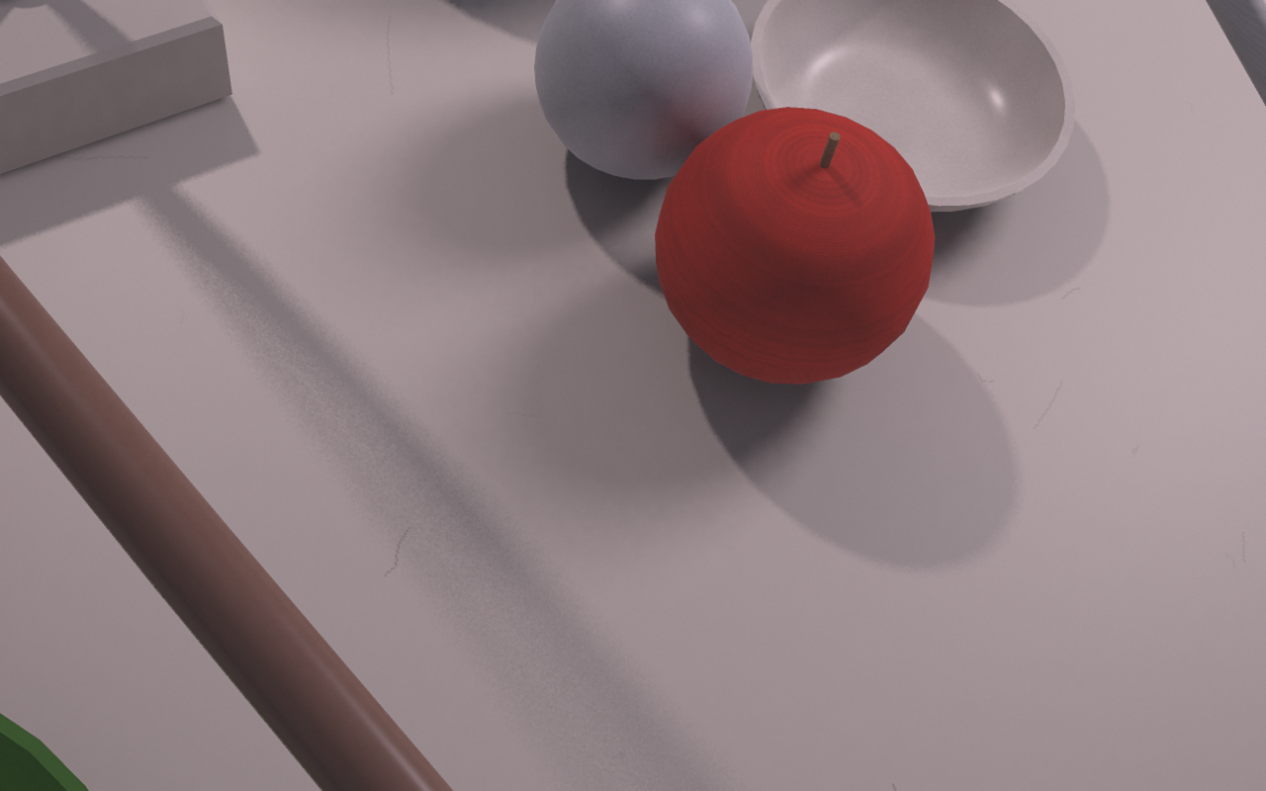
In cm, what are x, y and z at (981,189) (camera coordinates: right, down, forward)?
(10.2, -6.0, 42.8)

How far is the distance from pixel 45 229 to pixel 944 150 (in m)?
0.257

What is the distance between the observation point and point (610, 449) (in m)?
0.379

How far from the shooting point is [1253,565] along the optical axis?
387mm

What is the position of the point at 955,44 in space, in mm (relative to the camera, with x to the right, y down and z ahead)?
(101, -110, 460)

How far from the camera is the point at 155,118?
0.411 m

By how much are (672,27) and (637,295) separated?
7.3cm

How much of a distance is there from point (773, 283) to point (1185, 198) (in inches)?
6.91

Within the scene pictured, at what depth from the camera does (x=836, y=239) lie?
1.134 feet

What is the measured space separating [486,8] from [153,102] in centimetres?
10.6

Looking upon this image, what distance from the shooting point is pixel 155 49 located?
391 millimetres

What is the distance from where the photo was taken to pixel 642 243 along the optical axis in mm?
415

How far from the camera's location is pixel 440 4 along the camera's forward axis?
0.452m

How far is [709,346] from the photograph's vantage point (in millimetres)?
370

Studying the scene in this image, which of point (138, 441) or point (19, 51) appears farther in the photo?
point (19, 51)

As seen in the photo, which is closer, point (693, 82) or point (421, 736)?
point (421, 736)
